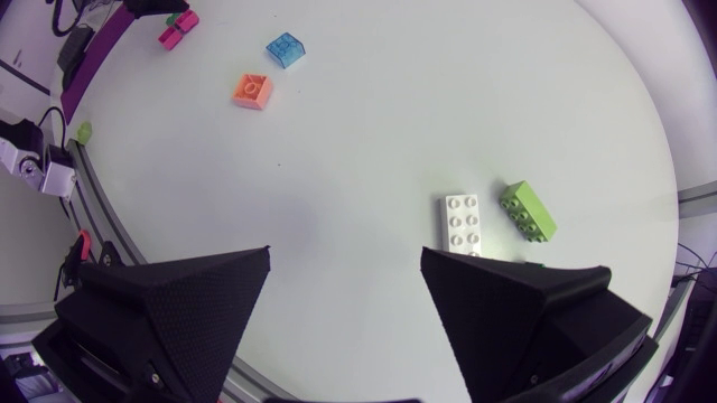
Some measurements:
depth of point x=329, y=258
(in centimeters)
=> I'd estimate 22cm.
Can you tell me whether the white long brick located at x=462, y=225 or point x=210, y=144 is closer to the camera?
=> The white long brick located at x=462, y=225 is in front.
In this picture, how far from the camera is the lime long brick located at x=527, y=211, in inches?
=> It's 7in away.
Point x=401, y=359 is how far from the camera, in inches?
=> I'd estimate 8in.
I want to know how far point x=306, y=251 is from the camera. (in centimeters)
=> 22cm, roughly.
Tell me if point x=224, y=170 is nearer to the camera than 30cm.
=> Yep.
